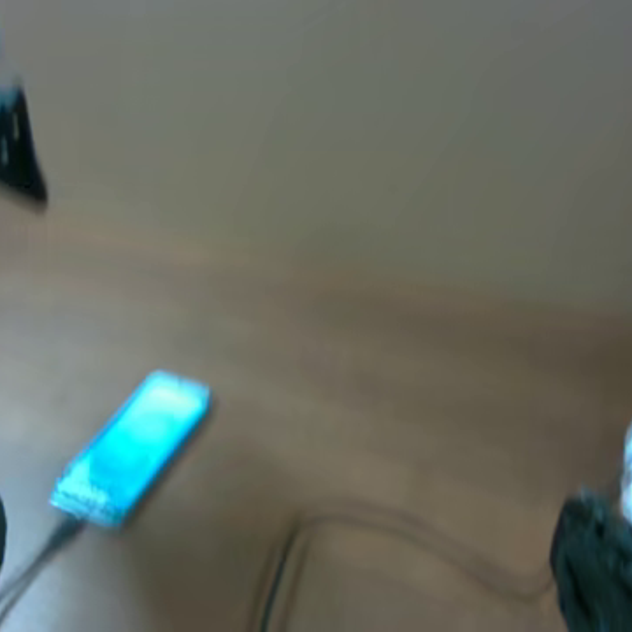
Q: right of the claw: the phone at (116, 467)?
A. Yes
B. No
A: B
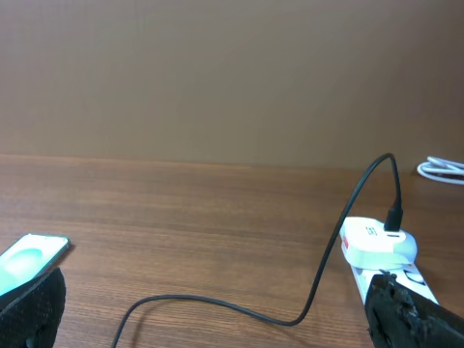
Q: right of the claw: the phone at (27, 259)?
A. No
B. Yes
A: A
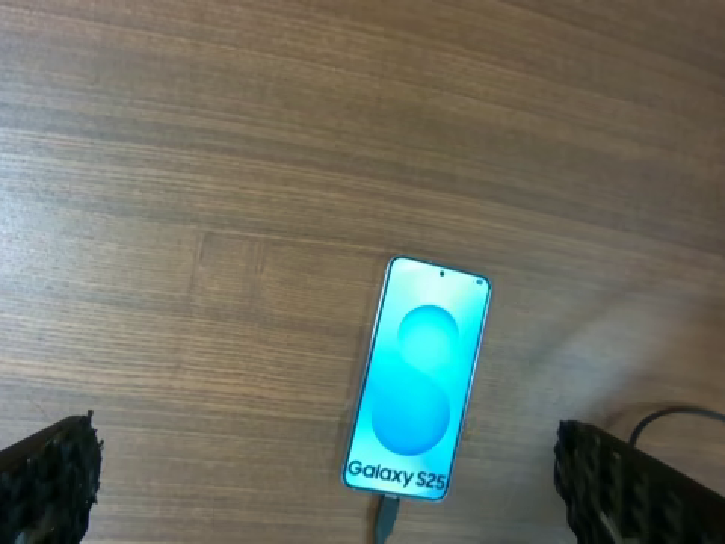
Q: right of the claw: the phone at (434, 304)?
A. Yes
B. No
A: A
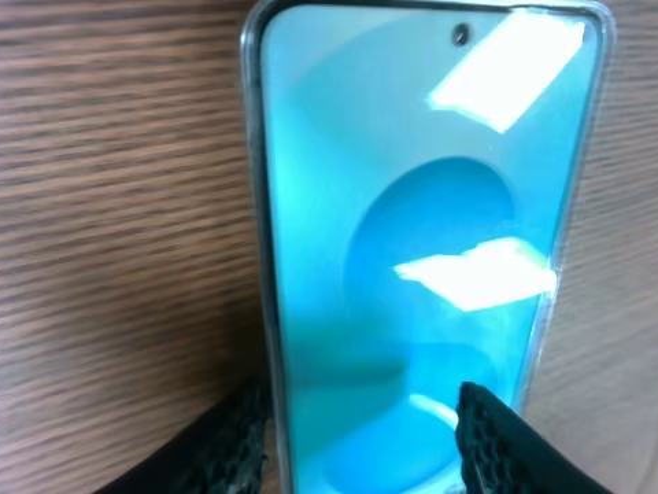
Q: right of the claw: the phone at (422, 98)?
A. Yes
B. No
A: A
